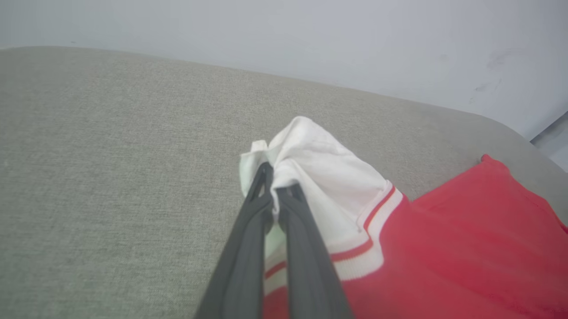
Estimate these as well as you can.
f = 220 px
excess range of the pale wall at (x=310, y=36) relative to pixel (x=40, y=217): 14.3 inches.
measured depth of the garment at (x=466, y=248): 7.5 inches.
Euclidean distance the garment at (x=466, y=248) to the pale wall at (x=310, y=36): 19.2 inches.
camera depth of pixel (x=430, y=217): 8.1 inches.
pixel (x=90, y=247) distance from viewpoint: 5.3 inches.
